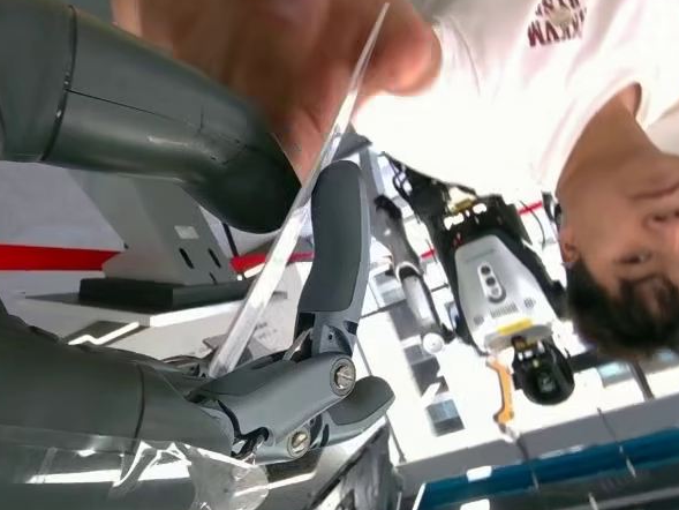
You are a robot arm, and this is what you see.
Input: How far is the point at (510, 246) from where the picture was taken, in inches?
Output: 69.4 inches
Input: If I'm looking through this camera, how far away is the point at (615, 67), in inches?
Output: 27.8 inches
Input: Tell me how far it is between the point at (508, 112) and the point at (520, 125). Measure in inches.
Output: 1.0 inches
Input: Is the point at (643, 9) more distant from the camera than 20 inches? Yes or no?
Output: yes
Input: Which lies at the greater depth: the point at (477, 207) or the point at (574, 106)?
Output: the point at (477, 207)
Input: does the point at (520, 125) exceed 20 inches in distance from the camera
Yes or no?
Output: yes
